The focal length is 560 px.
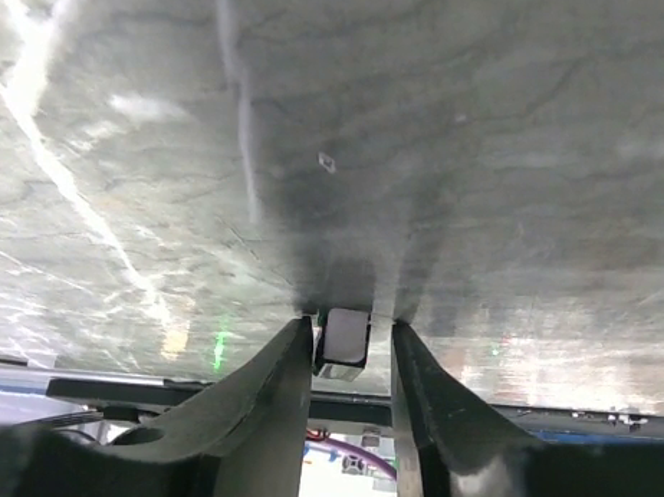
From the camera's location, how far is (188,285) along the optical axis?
0.446 feet

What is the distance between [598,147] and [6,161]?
3.31 inches

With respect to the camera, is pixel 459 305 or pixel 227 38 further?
pixel 459 305

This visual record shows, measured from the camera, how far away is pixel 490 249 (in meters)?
0.10

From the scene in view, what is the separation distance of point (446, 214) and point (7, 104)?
0.199ft

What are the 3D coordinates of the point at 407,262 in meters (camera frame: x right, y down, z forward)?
(0.014, 0.003, 0.105)

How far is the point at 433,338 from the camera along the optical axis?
6.02 inches

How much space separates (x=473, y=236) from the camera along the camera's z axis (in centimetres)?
9.1

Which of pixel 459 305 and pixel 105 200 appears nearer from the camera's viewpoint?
pixel 105 200

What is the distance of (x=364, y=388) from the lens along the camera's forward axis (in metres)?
0.25

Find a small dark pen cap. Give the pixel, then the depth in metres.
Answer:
(344, 335), 0.136 metres

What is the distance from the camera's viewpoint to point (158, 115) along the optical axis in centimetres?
7.2

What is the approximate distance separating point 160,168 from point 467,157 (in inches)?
1.74

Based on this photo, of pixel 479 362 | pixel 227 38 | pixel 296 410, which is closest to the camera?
pixel 227 38

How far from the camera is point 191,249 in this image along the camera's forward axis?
11.3 cm

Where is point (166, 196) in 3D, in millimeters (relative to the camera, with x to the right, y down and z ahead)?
(-26, -8, 92)

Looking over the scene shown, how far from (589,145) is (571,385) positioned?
15.1 cm

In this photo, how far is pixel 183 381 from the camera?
29.7cm
